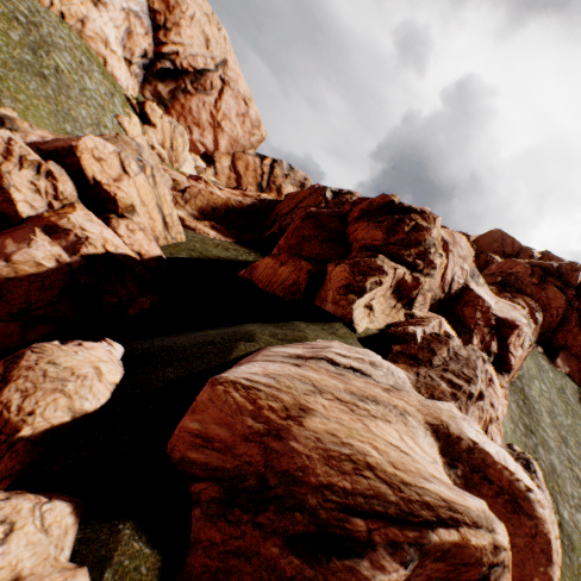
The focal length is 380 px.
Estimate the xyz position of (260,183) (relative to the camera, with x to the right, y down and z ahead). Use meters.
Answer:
(-5.11, -19.31, 71.39)

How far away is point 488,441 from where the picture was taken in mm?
7413

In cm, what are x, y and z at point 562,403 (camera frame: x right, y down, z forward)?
(3027, 1250, 3920)

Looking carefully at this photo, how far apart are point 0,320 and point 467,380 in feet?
61.2

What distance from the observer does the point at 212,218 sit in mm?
43706

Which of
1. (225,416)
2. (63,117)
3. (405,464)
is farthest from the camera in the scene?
(63,117)

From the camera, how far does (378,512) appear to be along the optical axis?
4854 mm

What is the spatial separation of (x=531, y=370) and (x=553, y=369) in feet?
24.2

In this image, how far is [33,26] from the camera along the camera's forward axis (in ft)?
126

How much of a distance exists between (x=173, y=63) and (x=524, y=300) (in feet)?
197

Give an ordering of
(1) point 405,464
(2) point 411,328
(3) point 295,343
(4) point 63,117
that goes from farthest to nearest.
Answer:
(4) point 63,117, (2) point 411,328, (3) point 295,343, (1) point 405,464

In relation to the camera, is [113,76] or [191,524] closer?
[191,524]

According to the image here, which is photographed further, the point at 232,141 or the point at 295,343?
the point at 232,141

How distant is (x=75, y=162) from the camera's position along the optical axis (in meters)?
25.0

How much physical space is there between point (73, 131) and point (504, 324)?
4026 centimetres

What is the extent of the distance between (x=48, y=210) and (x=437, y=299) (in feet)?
83.3

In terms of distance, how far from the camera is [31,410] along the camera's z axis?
745 centimetres

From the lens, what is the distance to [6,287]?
17612 millimetres

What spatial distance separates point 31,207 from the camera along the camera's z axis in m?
22.6

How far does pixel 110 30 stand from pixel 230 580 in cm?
6303

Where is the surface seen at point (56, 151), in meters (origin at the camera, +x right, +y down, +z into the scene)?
(-13.88, -8.26, 24.66)

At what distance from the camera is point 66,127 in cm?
3563

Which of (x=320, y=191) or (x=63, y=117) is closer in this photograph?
(x=63, y=117)
